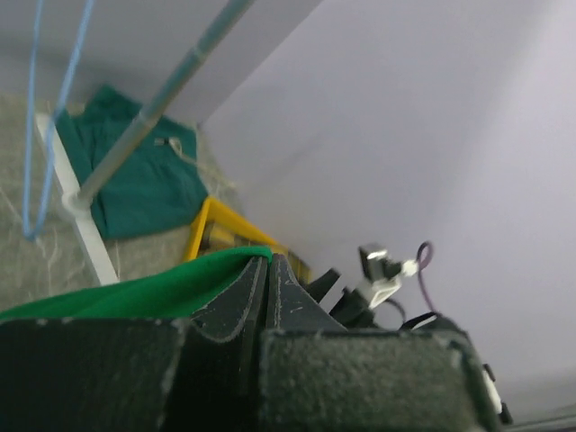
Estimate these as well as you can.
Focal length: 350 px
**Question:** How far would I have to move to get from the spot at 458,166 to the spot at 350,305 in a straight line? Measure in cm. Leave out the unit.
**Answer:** 49.8

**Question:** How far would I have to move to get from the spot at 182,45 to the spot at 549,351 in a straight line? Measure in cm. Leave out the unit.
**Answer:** 97.0

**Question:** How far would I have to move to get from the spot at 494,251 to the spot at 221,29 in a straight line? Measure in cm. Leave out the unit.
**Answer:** 65.2

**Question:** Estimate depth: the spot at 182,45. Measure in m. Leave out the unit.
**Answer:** 0.742

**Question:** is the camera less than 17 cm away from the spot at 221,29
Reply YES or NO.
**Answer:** NO

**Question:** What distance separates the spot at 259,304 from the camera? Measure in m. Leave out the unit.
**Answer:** 0.091

